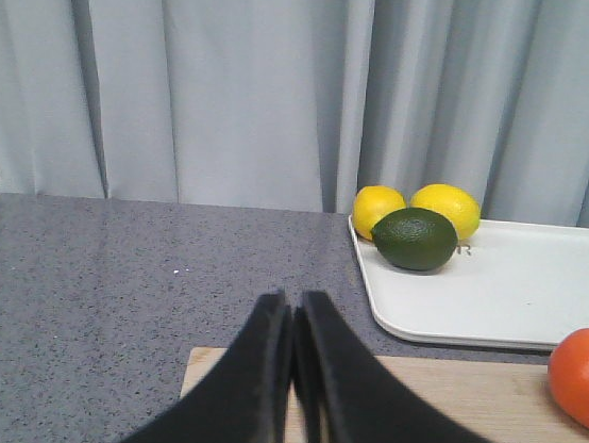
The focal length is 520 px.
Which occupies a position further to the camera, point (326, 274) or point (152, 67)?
point (152, 67)

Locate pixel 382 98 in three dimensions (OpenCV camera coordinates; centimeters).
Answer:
(11.3, -15.8, 66.7)

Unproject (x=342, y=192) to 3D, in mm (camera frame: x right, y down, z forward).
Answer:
(64, -39, 690)

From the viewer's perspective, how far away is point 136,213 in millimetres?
642

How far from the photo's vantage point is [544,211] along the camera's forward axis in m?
0.73

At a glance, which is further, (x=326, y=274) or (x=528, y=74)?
(x=528, y=74)

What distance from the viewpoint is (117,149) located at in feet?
2.11

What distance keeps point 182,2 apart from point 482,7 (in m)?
0.36

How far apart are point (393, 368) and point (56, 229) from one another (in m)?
0.40

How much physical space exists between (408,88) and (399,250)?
229 mm

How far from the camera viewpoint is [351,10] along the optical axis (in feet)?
1.96

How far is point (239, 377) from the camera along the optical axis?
82 mm

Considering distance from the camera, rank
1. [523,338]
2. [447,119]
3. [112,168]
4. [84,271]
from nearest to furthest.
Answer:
1. [523,338]
2. [84,271]
3. [112,168]
4. [447,119]

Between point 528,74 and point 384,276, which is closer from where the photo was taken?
point 384,276

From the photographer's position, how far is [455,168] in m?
0.71

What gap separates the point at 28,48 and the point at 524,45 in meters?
0.59

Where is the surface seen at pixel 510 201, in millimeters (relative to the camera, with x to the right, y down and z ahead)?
(304, -28, 738)

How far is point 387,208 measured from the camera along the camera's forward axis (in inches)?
23.02

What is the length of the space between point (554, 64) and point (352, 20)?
26.5 centimetres

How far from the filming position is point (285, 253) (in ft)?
1.88

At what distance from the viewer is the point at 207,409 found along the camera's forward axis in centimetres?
7.3

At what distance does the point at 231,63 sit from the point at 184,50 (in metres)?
0.06

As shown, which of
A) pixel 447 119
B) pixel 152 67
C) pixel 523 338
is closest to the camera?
pixel 523 338
